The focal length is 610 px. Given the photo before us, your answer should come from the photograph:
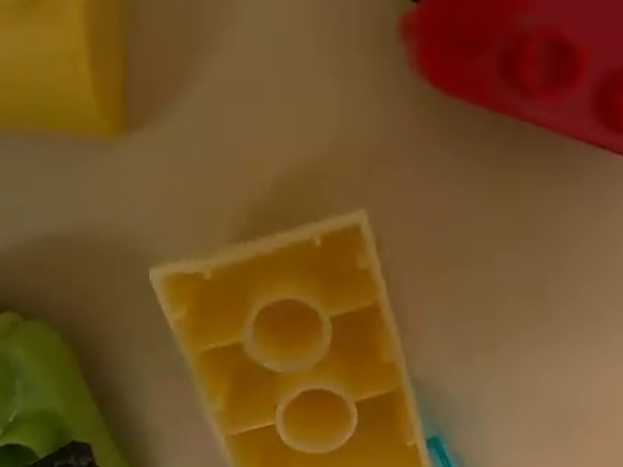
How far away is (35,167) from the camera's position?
10.8 centimetres

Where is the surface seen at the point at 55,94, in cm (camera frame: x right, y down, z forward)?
(-3.6, -1.9, 8.9)

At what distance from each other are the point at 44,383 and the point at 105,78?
1.89 inches

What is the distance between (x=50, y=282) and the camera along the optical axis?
0.114 m

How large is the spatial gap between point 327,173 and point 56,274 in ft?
0.172

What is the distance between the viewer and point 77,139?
0.350 ft

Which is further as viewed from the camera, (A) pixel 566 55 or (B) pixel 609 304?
(B) pixel 609 304

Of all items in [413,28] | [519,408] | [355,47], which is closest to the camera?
[413,28]

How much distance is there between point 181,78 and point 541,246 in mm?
72

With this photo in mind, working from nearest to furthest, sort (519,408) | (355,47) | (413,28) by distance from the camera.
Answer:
1. (413,28)
2. (355,47)
3. (519,408)

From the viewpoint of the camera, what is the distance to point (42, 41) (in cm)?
8.3

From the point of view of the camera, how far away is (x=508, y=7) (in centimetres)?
7.5

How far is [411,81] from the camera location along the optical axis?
4.10 inches

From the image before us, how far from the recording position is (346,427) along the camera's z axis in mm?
97

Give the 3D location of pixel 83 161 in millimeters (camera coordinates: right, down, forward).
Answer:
(-39, -12, 108)

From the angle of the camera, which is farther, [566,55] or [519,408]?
[519,408]

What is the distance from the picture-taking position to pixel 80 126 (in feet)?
0.314

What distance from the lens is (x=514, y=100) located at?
3.37 inches

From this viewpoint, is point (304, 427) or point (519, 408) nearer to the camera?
point (304, 427)

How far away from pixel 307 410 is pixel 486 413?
4.5 centimetres

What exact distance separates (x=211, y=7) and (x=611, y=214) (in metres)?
0.081

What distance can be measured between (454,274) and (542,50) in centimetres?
4.7

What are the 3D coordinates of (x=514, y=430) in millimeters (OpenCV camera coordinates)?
(43, 42, 125)
